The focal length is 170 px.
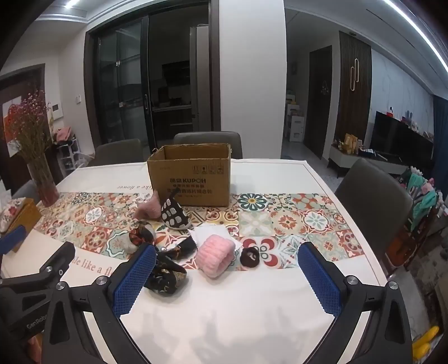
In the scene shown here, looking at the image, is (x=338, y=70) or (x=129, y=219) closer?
(x=129, y=219)

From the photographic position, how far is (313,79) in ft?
8.59

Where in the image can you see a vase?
[46, 188]

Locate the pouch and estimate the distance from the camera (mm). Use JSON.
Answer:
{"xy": [174, 214], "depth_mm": 416}

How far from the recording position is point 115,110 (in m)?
1.49

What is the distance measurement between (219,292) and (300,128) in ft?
12.45

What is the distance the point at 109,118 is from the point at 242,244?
2.07 metres

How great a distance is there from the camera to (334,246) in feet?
1.20

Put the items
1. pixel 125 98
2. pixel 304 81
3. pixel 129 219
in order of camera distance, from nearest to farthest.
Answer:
pixel 129 219
pixel 125 98
pixel 304 81

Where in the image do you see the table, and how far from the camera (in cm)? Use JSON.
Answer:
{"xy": [224, 322], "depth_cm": 24.2}

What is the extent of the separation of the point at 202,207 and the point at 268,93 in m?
1.31

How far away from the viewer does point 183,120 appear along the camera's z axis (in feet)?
10.76

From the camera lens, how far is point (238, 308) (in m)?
0.27

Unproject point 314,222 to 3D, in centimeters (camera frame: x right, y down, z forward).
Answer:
(25.5, 8.5, 44.7)

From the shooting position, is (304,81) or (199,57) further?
(304,81)

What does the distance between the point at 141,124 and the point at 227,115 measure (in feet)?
3.16

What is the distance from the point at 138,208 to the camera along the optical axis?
429 millimetres

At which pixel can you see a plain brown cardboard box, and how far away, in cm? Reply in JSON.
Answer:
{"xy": [193, 179], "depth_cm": 46.0}

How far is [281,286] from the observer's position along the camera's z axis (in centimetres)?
29.7

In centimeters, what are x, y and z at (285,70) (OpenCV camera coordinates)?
(52.5, -109.0, 118.6)

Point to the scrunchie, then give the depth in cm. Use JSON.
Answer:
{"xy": [250, 257], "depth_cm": 35.7}

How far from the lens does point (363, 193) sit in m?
0.51

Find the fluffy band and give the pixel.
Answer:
(213,256)
